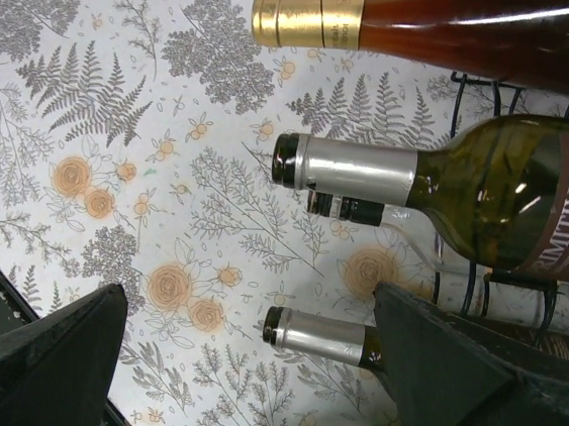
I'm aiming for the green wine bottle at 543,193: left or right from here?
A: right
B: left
A

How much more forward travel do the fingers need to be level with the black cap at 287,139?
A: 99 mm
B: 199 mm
A

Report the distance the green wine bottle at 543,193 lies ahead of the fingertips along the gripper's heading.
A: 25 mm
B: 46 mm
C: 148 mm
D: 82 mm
B

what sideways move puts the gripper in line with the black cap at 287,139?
Right by 19 mm.

